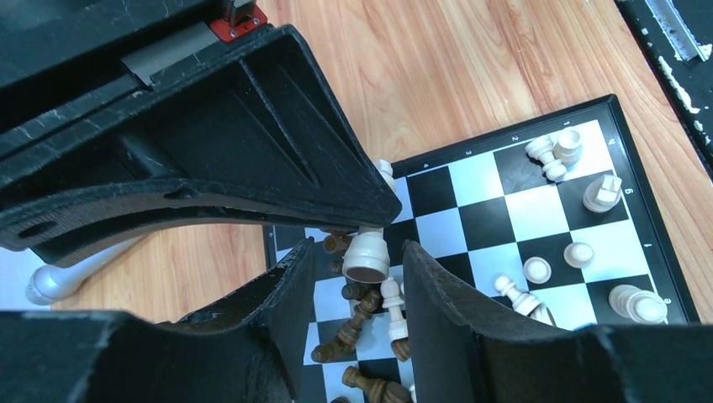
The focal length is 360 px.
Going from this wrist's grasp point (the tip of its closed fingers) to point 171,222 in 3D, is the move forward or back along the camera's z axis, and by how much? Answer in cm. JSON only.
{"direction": "back", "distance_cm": 2.0}

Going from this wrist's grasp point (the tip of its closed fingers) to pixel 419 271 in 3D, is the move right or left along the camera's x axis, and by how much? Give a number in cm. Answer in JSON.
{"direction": "right", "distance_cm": 1.8}

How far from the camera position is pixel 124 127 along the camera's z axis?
0.308 feet

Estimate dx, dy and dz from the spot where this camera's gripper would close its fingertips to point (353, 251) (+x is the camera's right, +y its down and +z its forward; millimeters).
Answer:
(-2, 1, -8)

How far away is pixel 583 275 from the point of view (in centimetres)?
21.6

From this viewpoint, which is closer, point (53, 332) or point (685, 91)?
point (53, 332)

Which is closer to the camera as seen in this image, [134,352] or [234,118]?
[134,352]

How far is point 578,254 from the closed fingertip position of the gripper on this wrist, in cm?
12.8

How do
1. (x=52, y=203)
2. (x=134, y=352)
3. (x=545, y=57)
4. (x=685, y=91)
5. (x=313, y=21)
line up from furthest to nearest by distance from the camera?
(x=313, y=21) > (x=545, y=57) > (x=685, y=91) > (x=52, y=203) > (x=134, y=352)

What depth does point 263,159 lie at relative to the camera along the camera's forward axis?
12.3 centimetres

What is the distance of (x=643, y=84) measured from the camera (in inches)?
9.10

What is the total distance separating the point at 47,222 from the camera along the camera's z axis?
89mm

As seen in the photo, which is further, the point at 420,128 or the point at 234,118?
the point at 420,128

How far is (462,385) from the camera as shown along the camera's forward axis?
63mm

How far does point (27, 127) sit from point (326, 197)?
0.08m

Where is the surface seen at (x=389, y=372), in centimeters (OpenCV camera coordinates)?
(1.9, 11.9, 25.8)

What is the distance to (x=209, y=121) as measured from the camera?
11.6cm

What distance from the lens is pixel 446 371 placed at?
7.2cm

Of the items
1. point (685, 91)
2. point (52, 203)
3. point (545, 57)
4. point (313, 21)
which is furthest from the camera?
point (313, 21)

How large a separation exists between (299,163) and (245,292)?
52 millimetres

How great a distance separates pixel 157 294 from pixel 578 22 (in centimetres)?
46.7

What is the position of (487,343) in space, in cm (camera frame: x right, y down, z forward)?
(1.7, 2.0, 5.1)

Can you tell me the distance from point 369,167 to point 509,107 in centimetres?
17.2

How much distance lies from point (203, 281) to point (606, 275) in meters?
0.35

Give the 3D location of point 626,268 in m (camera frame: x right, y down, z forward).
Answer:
(0.152, 0.036, 0.207)

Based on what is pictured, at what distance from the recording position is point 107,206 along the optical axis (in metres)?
0.09

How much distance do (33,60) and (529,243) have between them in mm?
242
